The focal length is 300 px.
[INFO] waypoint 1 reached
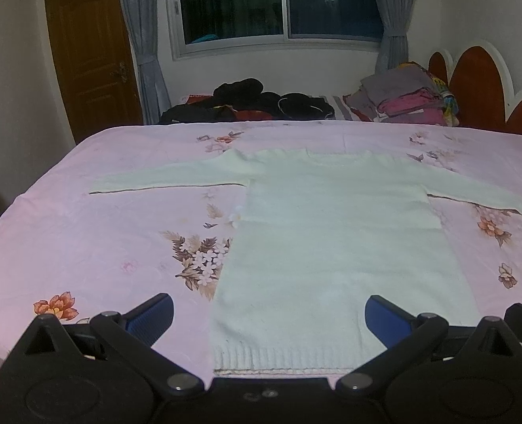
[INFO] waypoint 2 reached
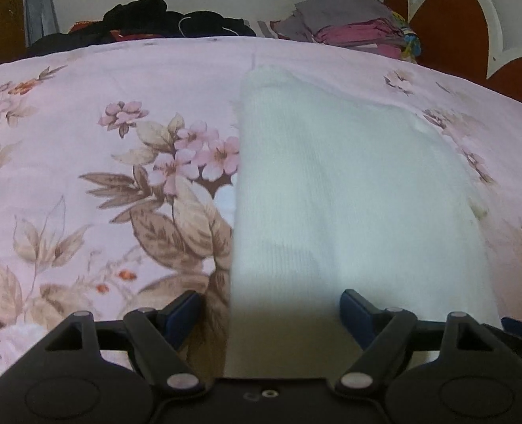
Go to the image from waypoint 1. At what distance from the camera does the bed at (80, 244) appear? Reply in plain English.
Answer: The bed at (80, 244) has a depth from the camera of 47.1 centimetres.
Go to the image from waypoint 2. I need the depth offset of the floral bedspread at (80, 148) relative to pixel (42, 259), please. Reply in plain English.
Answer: The difference in camera distance, the floral bedspread at (80, 148) minus pixel (42, 259), is 6.9 centimetres.
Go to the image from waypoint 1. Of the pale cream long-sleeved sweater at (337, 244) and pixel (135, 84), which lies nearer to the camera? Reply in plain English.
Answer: For the pale cream long-sleeved sweater at (337, 244) versus pixel (135, 84), closer to the camera is the pale cream long-sleeved sweater at (337, 244).
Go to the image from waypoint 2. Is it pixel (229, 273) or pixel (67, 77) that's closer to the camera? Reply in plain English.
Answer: Of pixel (229, 273) and pixel (67, 77), the shallower in depth is pixel (229, 273).
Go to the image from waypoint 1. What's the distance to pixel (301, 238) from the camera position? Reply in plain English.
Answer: Pixel (301, 238) has a depth from the camera of 45.7 centimetres.
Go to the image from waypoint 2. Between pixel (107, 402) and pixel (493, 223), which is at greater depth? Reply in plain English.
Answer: Depth comparison of pixel (107, 402) and pixel (493, 223): the farther is pixel (493, 223).
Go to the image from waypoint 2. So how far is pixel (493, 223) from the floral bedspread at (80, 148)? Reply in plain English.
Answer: The 3D distance between pixel (493, 223) and the floral bedspread at (80, 148) comes to 39.2 centimetres.
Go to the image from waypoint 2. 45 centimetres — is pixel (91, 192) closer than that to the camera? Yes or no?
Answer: yes
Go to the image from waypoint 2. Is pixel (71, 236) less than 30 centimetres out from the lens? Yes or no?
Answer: yes
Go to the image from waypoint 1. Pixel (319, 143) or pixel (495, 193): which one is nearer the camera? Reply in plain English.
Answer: Comparing pixel (319, 143) and pixel (495, 193), the smaller distance from the camera belongs to pixel (495, 193).
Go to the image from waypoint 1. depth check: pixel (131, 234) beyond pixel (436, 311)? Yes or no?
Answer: yes
